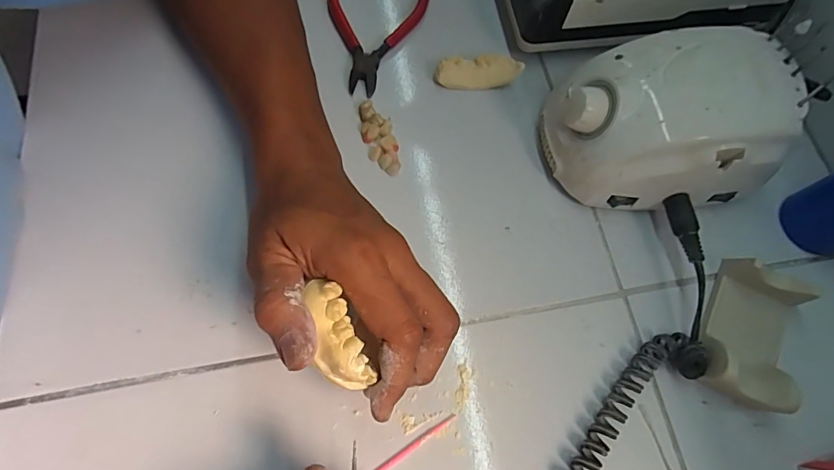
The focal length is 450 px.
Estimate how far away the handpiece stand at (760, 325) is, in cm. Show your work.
Edge pixels: (766, 268), (744, 405)
True size ≈ 8.8 cm
Size in the image = √((766 − 744)² + (405 − 268)²) = 139 px
Distance from the camera = focal length × true size / size in the image = 450 × 8.8 / 139 = 28.5 cm
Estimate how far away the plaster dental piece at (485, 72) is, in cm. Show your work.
Edge pixels: (433, 76), (524, 68)
True size ≈ 7.2 cm
Size in the image = √((524 − 433)² + (76 − 68)²) = 91 px
Distance from the camera = focal length × true size / size in the image = 450 × 7.2 / 91 = 35.6 cm
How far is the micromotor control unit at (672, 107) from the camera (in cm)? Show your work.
Edge pixels: (538, 134), (808, 107)
True size ≈ 18.5 cm
Size in the image = √((808 − 538)² + (134 − 107)²) = 271 px
Distance from the camera = focal length × true size / size in the image = 450 × 18.5 / 271 = 30.7 cm
